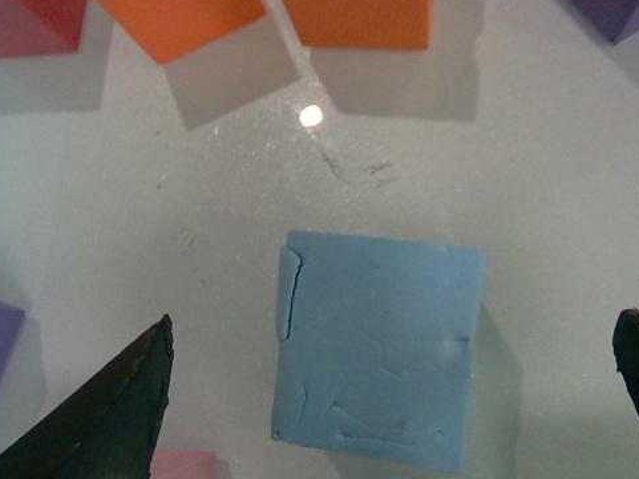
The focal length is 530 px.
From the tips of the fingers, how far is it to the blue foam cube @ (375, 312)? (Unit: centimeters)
4.7
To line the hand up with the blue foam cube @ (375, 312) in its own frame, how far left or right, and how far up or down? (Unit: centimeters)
0.5 to the right, then 2.8 down
